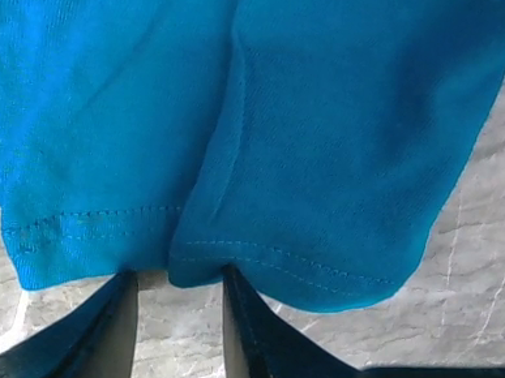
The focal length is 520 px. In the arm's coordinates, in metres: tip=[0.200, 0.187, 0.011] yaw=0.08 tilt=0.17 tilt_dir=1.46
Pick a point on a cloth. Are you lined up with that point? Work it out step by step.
Cloth: at (193, 90)
Spot straight below the gripper: (178, 281)
Error right in the image ~ 0.005 m
Error up in the image ~ 0.061 m
Image right, in the arm's axes = (cos(yaw), sin(yaw)) = (cos(0.08), sin(0.08)) = (0.997, 0.080)
Image up, in the arm's axes = (-sin(yaw), cos(yaw)) = (-0.080, 0.997)
Move = error right * image right + error up * image up = 0.005 * (0.997, 0.080) + 0.061 * (-0.080, 0.997) = (0.000, 0.061) m
New position = tip + move = (0.200, 0.187) + (0.000, 0.061) = (0.200, 0.248) m
Length of the move = sqrt(0.000**2 + 0.061**2) = 0.061 m
Lined up (within 0.02 m)? 0.061 >= 0.02, so no
